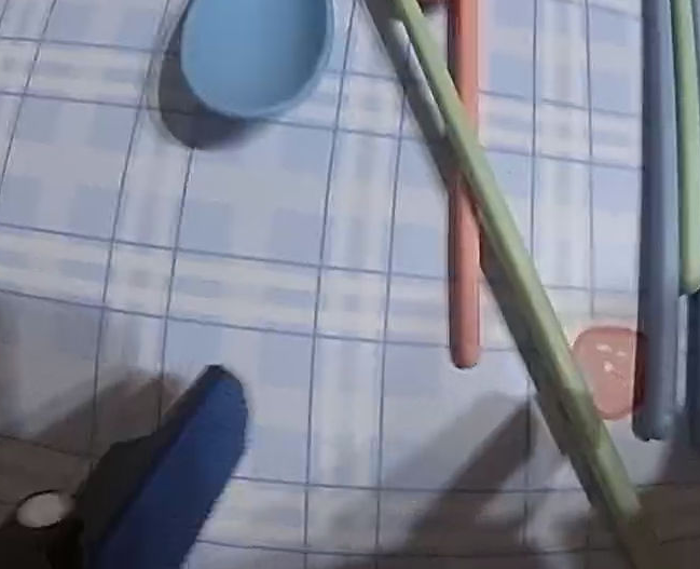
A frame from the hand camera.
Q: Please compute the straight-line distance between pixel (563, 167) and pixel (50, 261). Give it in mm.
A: 135 mm
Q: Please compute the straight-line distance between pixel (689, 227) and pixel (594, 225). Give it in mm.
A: 27 mm
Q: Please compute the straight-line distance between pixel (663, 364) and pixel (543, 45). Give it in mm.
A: 94 mm
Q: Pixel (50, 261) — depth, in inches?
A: 6.1 in
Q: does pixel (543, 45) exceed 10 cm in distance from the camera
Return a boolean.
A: true
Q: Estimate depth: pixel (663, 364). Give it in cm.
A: 15.7 cm
